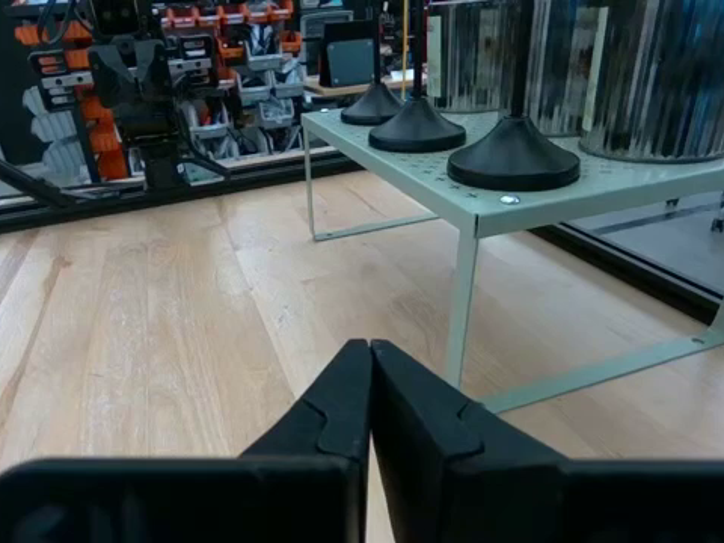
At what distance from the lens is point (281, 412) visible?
0.306 m

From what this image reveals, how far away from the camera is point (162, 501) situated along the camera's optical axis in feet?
0.112

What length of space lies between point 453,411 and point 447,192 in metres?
0.190

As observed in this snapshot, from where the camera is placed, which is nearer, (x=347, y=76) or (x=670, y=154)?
(x=670, y=154)

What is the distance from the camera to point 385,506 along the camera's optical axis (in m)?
0.248

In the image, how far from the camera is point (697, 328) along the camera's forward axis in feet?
1.222

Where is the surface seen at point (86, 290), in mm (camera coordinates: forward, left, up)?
(457, 270, -19)

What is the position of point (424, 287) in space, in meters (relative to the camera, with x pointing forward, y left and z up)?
(0.442, -0.054, -0.014)

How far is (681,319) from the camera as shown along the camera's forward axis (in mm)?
386

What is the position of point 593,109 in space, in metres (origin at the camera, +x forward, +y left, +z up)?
(0.296, -0.133, 0.094)

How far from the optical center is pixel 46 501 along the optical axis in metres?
0.033

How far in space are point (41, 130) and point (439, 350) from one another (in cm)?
276.7

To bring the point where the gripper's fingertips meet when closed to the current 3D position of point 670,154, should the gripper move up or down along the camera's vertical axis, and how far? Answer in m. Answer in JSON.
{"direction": "up", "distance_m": 0.082}

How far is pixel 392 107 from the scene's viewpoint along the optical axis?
0.416 metres

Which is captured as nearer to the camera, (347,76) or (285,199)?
(285,199)

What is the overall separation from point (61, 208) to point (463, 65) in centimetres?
54.0

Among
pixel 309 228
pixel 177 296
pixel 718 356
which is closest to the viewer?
pixel 718 356

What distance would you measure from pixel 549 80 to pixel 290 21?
215.3 cm

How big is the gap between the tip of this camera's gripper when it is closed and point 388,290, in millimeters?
330

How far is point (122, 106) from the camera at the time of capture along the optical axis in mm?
599

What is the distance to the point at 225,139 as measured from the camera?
2.232 m

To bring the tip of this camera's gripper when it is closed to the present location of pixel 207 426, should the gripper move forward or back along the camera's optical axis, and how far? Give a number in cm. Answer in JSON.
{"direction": "forward", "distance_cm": 18.7}

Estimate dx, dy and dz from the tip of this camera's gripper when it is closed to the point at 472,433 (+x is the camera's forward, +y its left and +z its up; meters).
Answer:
(-0.044, -0.014, -0.002)

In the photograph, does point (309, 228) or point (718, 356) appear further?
point (309, 228)

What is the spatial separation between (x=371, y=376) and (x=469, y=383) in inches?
10.16

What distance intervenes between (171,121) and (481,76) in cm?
41.5

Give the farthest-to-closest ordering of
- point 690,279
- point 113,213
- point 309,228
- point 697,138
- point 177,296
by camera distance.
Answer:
point 113,213, point 309,228, point 177,296, point 690,279, point 697,138
